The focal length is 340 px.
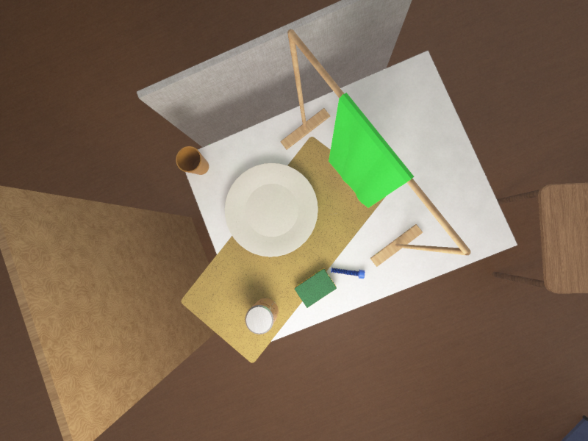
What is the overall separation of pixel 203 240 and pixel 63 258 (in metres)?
1.057

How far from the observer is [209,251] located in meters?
1.945

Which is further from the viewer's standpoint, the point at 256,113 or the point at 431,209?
the point at 256,113

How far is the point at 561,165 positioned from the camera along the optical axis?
5.953 feet

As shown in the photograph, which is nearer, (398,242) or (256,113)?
(398,242)

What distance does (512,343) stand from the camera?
1.787 m

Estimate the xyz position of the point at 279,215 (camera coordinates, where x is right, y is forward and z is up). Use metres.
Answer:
(-0.041, 0.986, 0.014)

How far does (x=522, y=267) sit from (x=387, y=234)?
1284mm

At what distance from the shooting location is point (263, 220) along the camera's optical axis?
989mm

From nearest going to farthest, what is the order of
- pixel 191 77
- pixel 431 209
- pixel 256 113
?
pixel 431 209 < pixel 191 77 < pixel 256 113

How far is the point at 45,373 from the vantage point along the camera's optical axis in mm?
733

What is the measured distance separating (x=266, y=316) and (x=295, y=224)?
26.9 centimetres

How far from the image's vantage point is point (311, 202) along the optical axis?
0.967 metres

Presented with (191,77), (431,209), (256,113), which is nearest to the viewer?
(431,209)

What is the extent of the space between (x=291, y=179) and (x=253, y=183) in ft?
0.369

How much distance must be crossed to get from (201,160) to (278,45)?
38.1cm

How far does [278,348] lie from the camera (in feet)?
6.180

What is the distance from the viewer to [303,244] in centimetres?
97.9

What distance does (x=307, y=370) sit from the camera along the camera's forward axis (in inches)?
73.40

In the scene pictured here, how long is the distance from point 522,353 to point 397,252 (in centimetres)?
136.5

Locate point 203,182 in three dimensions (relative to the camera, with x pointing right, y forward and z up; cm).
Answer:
(-26.8, 101.4, 11.3)

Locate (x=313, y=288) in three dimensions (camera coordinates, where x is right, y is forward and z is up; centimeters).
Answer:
(5.4, 93.5, -18.7)
